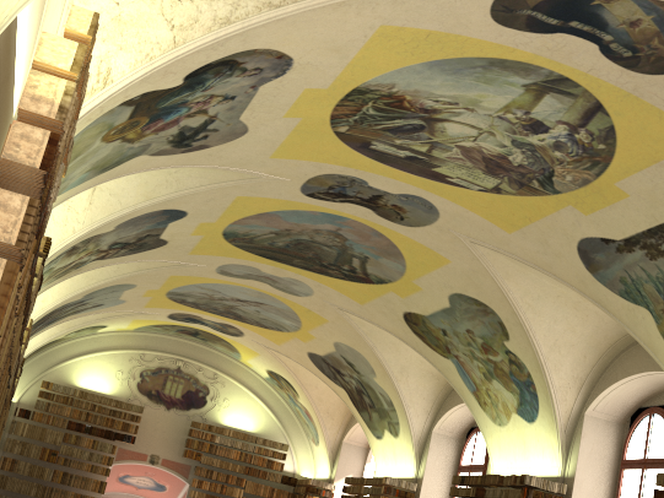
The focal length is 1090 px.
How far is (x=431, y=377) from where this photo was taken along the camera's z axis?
91.8ft

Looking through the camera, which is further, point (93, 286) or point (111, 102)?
point (93, 286)

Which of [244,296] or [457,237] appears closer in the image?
[457,237]

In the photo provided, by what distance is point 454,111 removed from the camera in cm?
1465

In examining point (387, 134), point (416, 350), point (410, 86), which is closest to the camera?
point (410, 86)

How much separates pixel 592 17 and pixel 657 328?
7.07m

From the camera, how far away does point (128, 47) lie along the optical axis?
11439 mm

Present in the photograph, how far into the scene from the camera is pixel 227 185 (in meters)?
18.6

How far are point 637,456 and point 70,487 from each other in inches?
814

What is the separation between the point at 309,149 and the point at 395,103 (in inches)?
96.0

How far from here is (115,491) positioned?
3803cm

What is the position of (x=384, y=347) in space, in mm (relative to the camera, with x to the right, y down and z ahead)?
(1323, 2482, 27481)

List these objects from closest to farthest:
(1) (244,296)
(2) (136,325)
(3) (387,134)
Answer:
(3) (387,134), (1) (244,296), (2) (136,325)

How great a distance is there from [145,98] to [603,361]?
11794 millimetres

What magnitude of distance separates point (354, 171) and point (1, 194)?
35.1 ft

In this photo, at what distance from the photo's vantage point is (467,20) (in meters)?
12.0

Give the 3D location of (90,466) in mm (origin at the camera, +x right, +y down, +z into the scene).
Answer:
(-7735, 6961, 34757)

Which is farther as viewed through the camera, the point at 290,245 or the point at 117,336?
the point at 117,336

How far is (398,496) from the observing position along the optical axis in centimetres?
2803

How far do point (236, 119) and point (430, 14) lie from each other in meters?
3.93

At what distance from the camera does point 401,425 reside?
95.6 feet

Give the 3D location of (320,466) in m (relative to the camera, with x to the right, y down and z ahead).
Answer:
(-0.38, 7.38, 37.05)

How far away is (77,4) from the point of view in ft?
36.4
